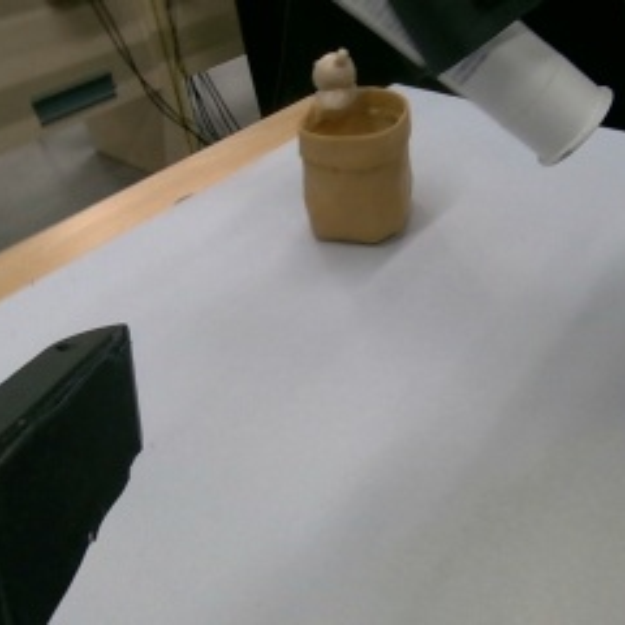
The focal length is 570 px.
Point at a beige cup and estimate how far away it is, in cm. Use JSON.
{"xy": [355, 152], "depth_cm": 32.0}
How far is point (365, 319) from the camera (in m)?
0.317
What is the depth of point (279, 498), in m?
0.237
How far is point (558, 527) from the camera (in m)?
0.216
